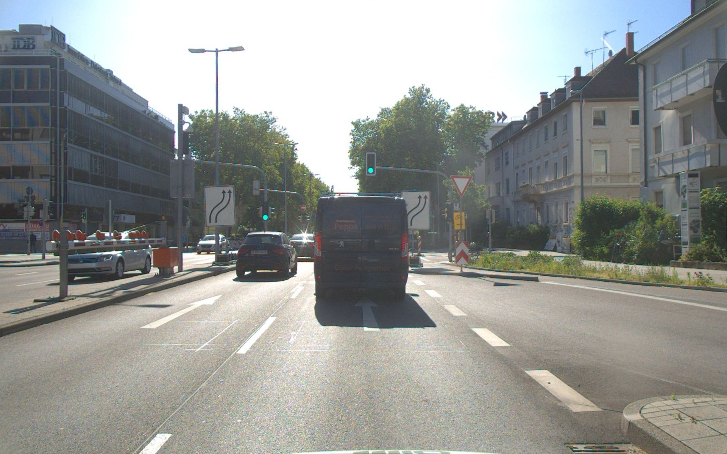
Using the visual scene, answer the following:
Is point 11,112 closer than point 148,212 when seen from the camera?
Yes

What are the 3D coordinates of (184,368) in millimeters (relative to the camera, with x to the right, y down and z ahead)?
(-2003, 1503, 6642)

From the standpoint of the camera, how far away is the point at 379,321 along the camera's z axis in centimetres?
1032

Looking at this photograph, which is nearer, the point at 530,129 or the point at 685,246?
the point at 685,246

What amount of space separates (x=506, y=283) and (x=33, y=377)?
498 inches

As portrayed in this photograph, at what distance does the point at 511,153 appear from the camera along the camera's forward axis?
223ft

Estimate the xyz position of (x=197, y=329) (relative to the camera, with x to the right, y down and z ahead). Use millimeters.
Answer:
(-2590, 1525, 9232)

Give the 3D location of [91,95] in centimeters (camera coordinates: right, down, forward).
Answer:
(-2785, -1227, 6129)

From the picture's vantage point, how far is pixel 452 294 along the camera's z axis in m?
14.3

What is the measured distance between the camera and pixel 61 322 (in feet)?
33.1

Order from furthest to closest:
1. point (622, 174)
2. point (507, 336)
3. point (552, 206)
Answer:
point (552, 206), point (622, 174), point (507, 336)

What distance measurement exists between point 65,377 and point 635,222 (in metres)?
28.5

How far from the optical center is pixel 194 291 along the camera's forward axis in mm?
15220

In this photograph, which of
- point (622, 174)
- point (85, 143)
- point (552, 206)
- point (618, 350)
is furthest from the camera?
point (85, 143)

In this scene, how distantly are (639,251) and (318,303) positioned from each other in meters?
18.7

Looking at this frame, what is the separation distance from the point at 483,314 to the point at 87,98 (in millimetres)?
59547

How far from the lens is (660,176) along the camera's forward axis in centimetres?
3440

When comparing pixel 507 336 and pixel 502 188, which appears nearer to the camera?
pixel 507 336

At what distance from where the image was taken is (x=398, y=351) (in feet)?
25.2

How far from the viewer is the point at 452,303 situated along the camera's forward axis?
12774mm

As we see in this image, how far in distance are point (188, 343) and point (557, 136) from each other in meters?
48.7

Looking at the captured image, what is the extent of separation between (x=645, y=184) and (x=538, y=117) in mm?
26487

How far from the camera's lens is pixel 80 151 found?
58667 mm
